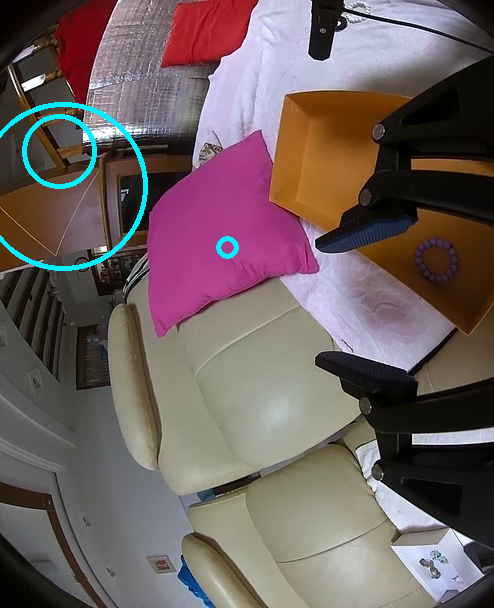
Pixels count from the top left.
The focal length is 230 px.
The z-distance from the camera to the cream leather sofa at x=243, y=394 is 15.9 in.
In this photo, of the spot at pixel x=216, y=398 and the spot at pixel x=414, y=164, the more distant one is the spot at pixel x=216, y=398.
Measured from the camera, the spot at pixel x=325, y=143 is 12.0 in away.
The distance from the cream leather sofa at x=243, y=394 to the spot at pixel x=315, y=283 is 9.5 in.
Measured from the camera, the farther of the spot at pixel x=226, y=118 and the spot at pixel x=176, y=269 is the spot at pixel x=226, y=118.
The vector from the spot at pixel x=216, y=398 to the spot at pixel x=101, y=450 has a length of 158.0 in.
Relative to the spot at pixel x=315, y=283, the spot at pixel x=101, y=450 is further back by 85.8 in.
